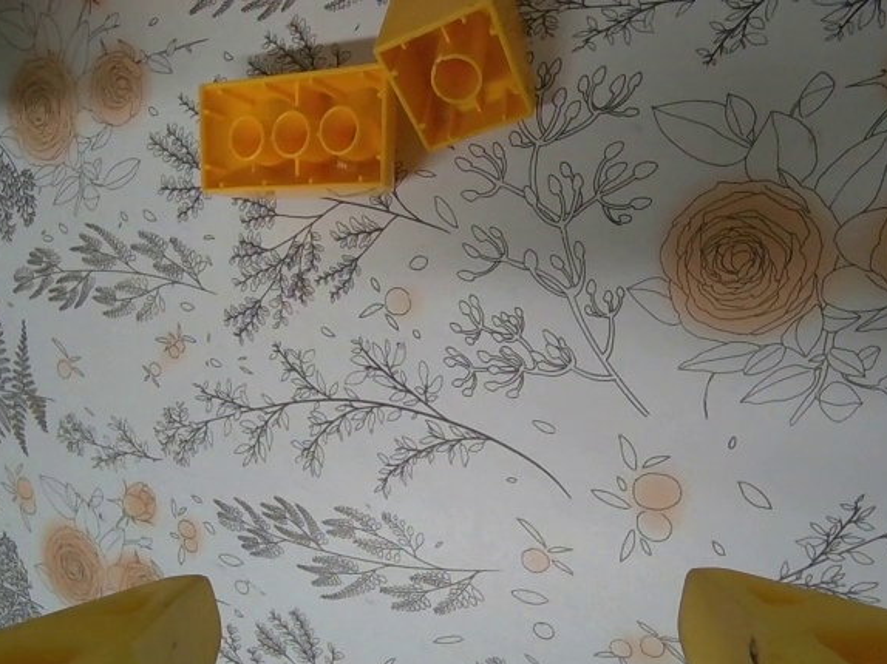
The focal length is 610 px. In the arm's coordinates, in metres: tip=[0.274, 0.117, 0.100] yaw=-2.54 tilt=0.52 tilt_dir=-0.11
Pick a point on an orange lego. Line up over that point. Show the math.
Orange lego: pixel (453, 54)
Spot straight below the gripper: (566, 461)
Error right in the picture ≈ -0.024 m
Error up in the picture ≈ 0.107 m
Picture right, in the arm's axes = (cos(yaw), sin(yaw)) = (cos(-2.54), sin(-2.54)) = (-0.824, -0.566)
Picture up, in the arm's axes = (-sin(yaw), cos(yaw)) = (0.566, -0.824)
Move = error right * picture right + error up * picture up = -0.024 * (-0.824, -0.566) + 0.107 * (0.566, -0.824) = (0.080, -0.075) m
Target = tip + move = (0.274, 0.117) + (0.080, -0.075) = (0.354, 0.042) m
Length of the move = sqrt(0.080^2 + (-0.075)^2) = 0.110 m
Lined up before moving (within 0.02 m)? 0.110 >= 0.02, so no
